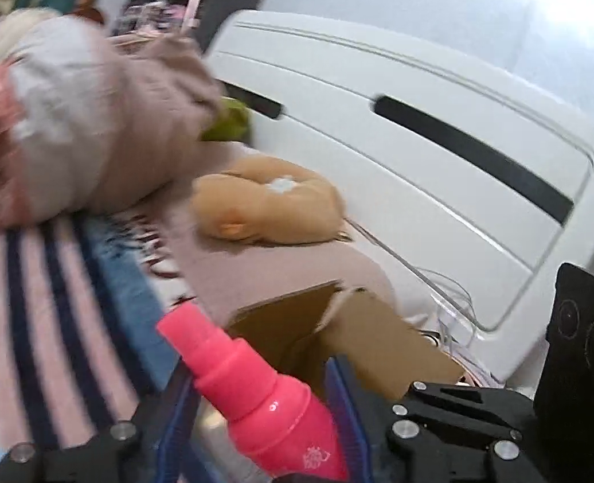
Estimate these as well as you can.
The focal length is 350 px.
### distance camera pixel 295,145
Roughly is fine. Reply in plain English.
I'd estimate 98 cm.

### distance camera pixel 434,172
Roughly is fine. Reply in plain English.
The depth is 73 cm.

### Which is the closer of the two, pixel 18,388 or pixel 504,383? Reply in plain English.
It's pixel 18,388.

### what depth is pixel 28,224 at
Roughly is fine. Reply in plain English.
I'd say 47 cm.

